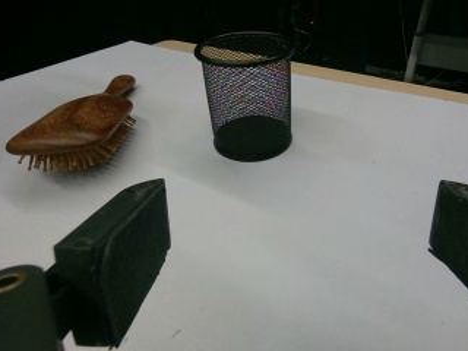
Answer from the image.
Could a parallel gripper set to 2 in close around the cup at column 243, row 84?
no

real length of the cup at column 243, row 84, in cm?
12.6

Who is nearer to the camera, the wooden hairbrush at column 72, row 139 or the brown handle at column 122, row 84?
wooden hairbrush

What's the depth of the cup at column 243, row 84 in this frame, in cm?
26.1

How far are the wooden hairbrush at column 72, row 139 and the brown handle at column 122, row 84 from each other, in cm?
19.2

